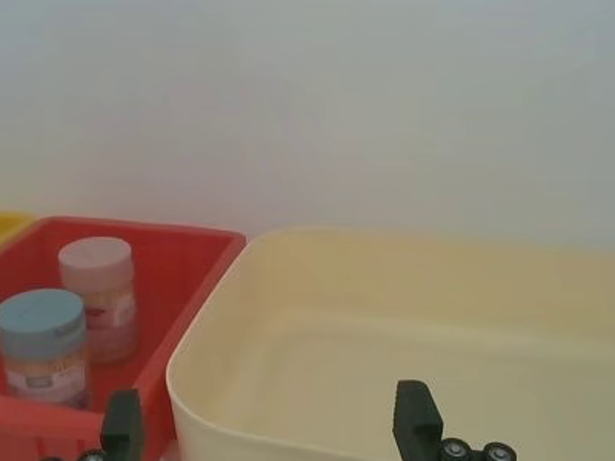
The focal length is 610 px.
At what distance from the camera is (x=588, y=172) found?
47.8 centimetres

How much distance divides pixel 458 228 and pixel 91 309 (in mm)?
300

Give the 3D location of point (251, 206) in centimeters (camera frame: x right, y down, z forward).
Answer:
(-5.2, -2.1, 55.2)

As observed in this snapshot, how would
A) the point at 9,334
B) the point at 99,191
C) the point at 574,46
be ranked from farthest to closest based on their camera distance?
the point at 99,191 > the point at 574,46 > the point at 9,334

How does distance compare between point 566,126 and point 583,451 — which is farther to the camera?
point 566,126

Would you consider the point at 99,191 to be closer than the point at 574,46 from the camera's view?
No

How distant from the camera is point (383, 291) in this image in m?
0.487

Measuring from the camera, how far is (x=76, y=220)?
506 mm

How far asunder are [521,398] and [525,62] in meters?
0.238

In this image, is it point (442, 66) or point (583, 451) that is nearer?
point (583, 451)

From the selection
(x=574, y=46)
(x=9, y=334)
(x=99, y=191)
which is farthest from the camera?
(x=99, y=191)

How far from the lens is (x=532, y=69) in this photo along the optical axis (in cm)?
46.1

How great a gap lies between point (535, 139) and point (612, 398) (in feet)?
0.637

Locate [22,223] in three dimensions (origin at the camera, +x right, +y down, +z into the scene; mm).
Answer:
(-243, -6, 494)

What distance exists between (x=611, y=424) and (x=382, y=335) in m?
0.163

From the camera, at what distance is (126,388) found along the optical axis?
396 millimetres

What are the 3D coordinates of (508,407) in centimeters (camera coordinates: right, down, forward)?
(12.9, 11.5, 39.8)

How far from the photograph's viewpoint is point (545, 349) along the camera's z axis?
0.454m

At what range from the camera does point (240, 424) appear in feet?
1.213

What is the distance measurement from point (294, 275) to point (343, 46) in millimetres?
183

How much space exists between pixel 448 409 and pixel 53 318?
0.831 ft

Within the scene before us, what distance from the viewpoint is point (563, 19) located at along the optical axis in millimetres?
445

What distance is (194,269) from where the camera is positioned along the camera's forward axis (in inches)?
19.67
